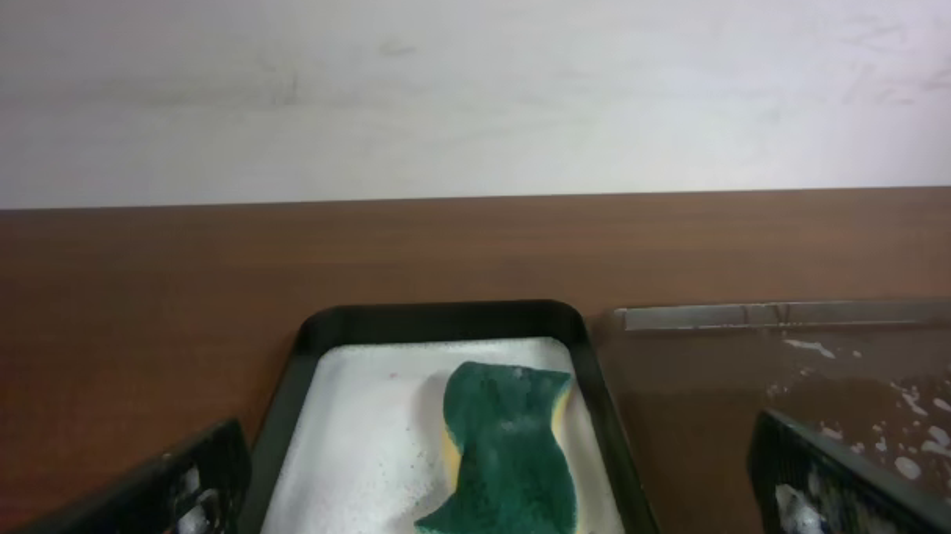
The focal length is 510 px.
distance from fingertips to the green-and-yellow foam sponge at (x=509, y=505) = 15.7 centimetres
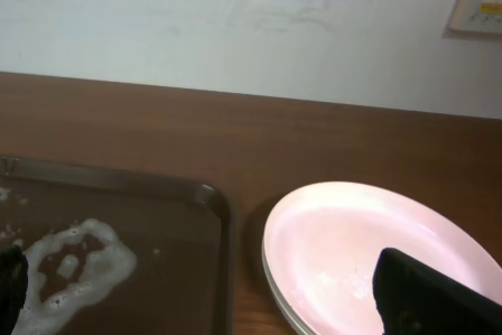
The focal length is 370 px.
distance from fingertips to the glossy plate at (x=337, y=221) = 29.7 centimetres
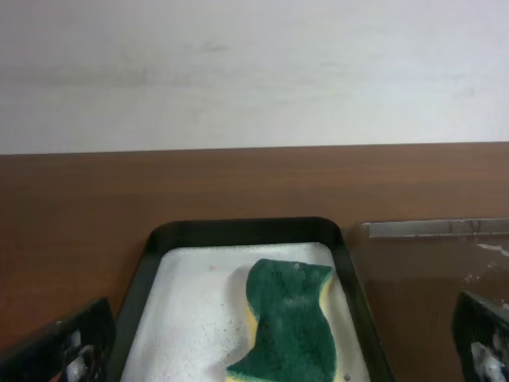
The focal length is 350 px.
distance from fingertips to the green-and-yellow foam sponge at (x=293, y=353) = 15.9 centimetres
